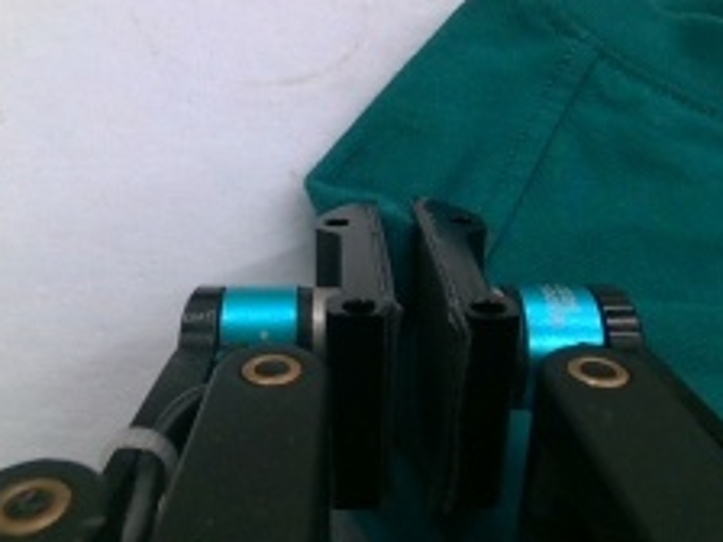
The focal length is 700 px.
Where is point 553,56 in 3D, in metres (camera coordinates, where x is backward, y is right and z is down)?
(-0.150, 0.041, -0.046)

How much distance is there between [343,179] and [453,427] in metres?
0.050

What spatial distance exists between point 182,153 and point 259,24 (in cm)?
3.7

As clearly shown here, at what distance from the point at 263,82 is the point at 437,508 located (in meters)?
0.085

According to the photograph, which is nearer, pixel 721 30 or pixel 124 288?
pixel 124 288

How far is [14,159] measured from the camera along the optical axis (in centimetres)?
11.5

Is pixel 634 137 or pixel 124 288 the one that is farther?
pixel 634 137

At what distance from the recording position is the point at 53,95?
0.123 m

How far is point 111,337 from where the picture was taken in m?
0.104

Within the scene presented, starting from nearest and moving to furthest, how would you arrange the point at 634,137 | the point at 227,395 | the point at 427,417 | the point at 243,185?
the point at 227,395 → the point at 427,417 → the point at 243,185 → the point at 634,137

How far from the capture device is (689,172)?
5.67 inches

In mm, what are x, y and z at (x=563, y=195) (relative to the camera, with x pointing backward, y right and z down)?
(-130, 37, -14)

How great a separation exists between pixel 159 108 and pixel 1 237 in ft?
0.120

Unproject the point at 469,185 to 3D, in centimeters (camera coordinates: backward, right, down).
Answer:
(-12.6, 1.9, -1.5)

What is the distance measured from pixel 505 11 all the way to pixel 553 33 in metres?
0.012

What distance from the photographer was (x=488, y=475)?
8.6 centimetres

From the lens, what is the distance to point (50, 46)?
12.9 centimetres

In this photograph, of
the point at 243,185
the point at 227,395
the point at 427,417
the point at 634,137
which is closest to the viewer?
the point at 227,395

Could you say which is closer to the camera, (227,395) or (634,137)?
(227,395)

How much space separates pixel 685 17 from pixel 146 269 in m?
0.136

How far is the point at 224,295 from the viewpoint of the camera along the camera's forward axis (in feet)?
0.287

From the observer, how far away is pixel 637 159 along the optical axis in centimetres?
14.1

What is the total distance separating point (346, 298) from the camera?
3.28 inches
